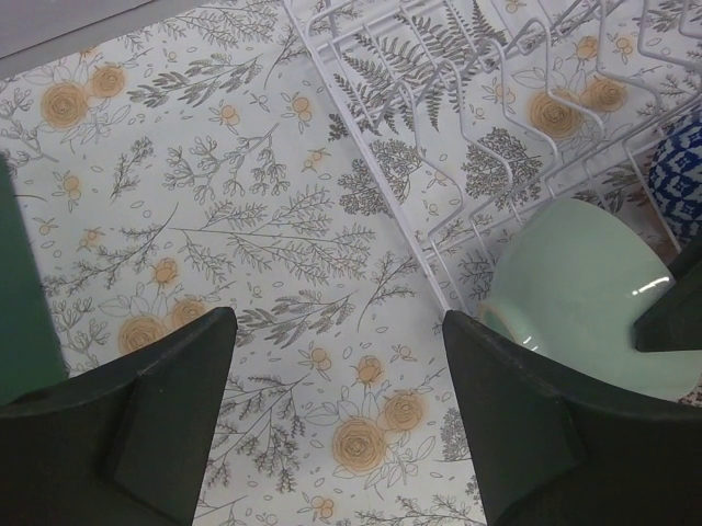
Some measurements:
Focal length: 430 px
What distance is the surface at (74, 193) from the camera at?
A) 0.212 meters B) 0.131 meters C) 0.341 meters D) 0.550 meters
C) 0.341 meters

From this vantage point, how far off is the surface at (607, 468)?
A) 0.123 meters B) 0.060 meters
B) 0.060 meters

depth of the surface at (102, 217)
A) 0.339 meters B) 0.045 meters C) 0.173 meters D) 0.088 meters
A) 0.339 meters

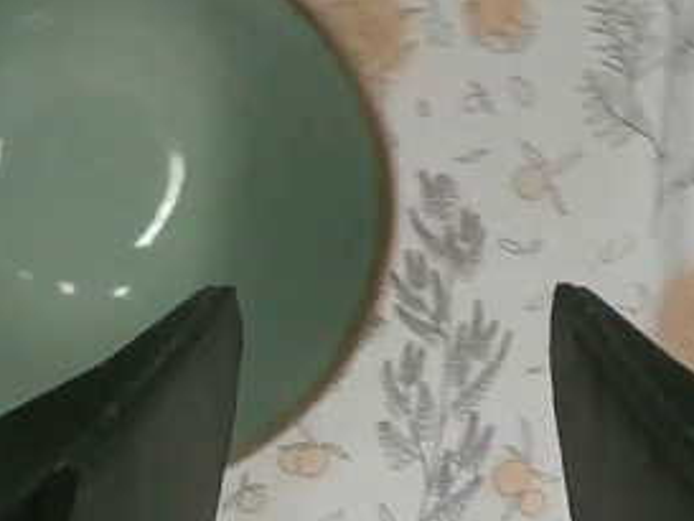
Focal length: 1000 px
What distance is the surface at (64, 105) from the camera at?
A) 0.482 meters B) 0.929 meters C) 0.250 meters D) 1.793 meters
C) 0.250 meters

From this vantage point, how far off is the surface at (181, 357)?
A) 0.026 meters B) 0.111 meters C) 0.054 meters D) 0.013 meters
B) 0.111 meters

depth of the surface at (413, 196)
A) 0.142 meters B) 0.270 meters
B) 0.270 meters

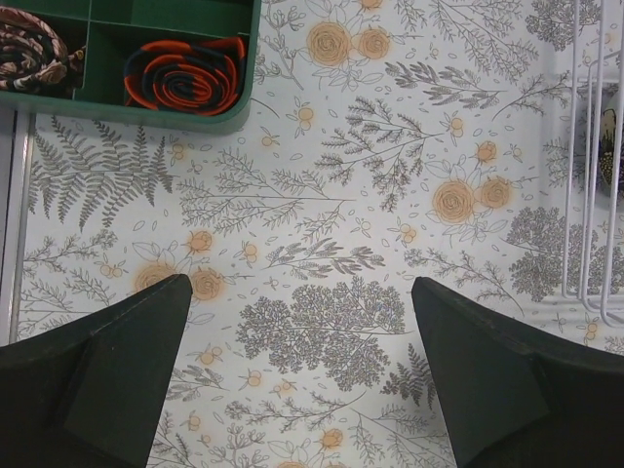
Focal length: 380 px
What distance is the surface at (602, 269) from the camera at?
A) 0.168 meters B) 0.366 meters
B) 0.366 meters

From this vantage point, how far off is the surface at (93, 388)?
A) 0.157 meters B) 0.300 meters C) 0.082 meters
C) 0.082 meters

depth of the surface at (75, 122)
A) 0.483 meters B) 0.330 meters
B) 0.330 meters

